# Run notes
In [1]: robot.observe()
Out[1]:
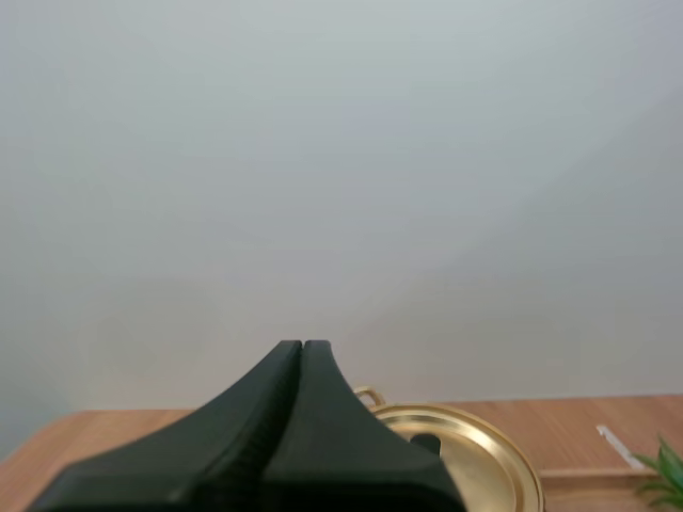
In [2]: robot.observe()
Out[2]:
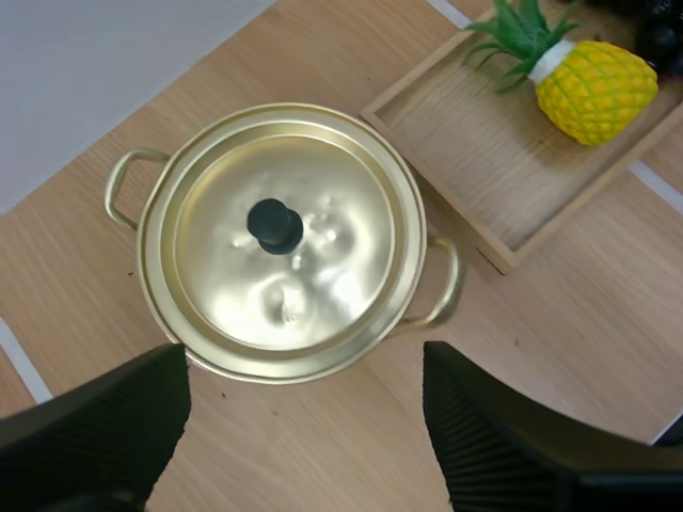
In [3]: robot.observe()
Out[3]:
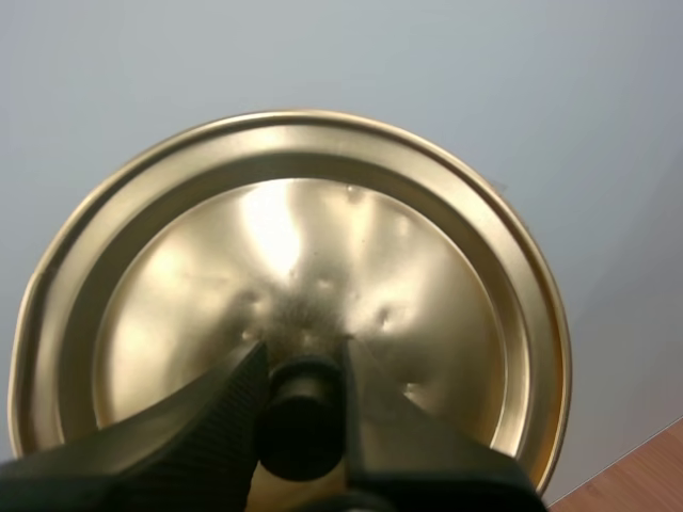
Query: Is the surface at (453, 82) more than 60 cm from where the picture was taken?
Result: nope
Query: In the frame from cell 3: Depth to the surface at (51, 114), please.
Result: Estimated at 26.9 cm.
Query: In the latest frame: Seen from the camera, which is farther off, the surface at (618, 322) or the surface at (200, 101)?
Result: The surface at (618, 322) sits farther back.
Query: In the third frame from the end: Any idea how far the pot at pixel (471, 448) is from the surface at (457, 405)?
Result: That's roughly 18.5 cm.
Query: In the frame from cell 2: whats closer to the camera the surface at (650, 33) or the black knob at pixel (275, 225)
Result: It's the black knob at pixel (275, 225).
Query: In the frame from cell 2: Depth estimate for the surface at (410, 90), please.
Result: Roughly 32.3 cm.
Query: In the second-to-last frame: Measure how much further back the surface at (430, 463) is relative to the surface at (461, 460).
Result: Roughly 19.1 cm farther from the camera.
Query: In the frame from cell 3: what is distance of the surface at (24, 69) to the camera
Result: 25.8 cm.
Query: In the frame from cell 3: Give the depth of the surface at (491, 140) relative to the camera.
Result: The depth is 33.7 cm.
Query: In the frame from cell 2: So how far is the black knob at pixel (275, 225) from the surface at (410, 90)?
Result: Roughly 17.8 cm in a straight line.
